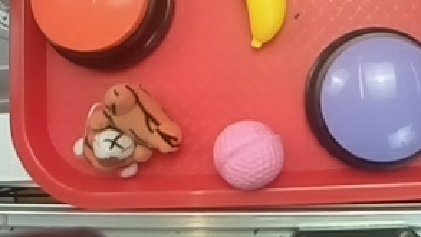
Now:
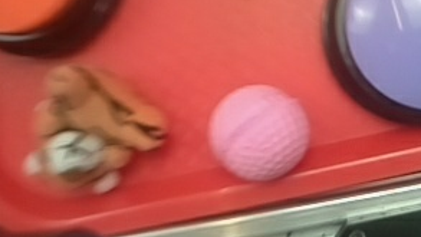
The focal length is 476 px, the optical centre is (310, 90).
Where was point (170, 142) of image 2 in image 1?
[181, 150]
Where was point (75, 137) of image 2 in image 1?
[116, 135]
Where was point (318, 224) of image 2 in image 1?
[278, 227]
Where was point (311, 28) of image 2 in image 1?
[298, 84]
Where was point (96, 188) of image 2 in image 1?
[121, 173]
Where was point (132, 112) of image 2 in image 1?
[159, 124]
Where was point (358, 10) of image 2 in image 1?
[334, 78]
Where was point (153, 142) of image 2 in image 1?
[170, 148]
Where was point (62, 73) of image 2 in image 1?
[116, 89]
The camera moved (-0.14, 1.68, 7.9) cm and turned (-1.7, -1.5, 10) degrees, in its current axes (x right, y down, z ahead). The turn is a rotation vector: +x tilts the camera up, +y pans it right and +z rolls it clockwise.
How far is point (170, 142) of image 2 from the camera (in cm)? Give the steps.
Match in image 1: (181, 150)
Lens distortion: small
Corrected for the turn = (181, 150) rotated by (1.7, 1.5, -10) degrees = (206, 156)
Shift in x = 206 - 170 = 36 px
Pixels from centre = 206 - 310 = -104 px
Depth = (focal length × move right - pixels from centre × move ahead) / shift = (476 × (-0.14) - (-104) × 7.9) / 36 = (-66.64 - (-821.6)) / 36 = 754.96 / 36 = 21.0 cm
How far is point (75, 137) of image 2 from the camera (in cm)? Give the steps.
Match in image 1: (116, 135)
Lens distortion: too large to triangulate
Estimated depth ≈ 19.4 cm
